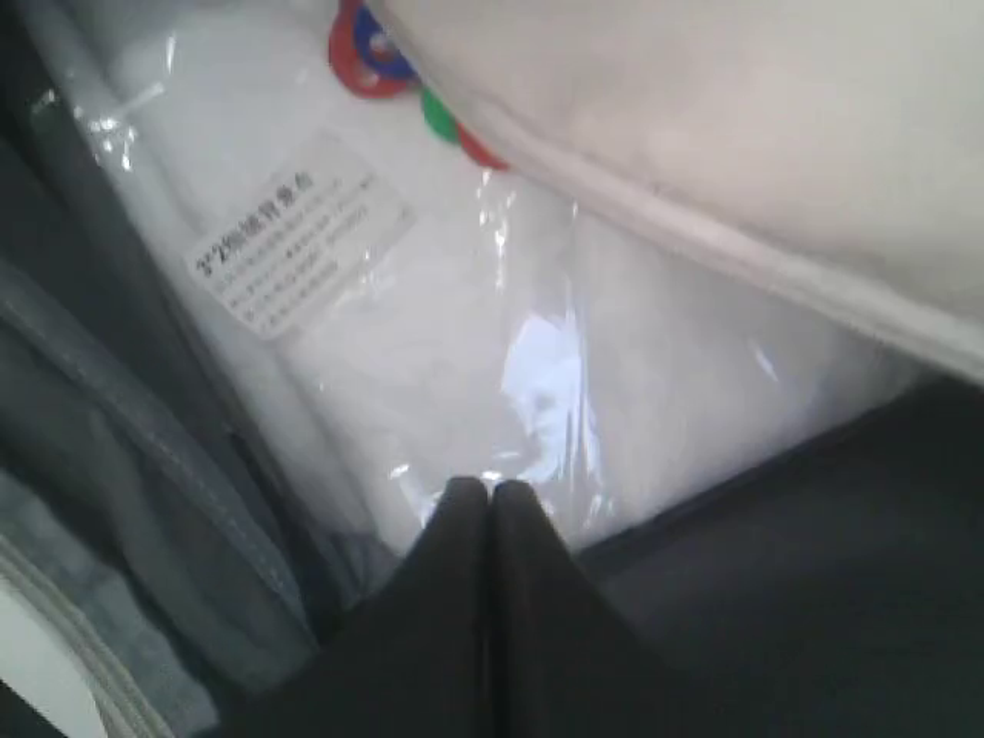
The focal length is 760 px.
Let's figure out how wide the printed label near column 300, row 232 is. I'd put it at 3.3 cm.
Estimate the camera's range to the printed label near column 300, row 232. It's about 19.2 cm away.
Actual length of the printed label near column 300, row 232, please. About 5.1 cm, I think.
